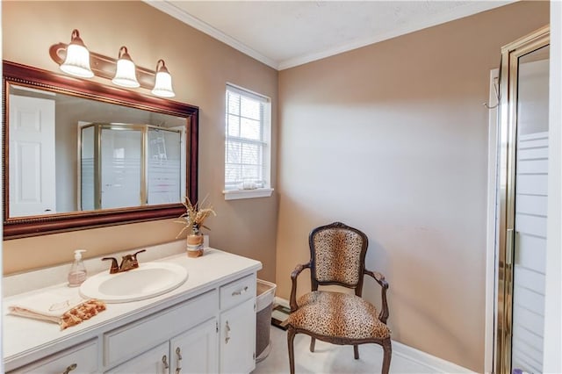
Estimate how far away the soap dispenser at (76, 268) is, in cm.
147.9
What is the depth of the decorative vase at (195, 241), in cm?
194.2
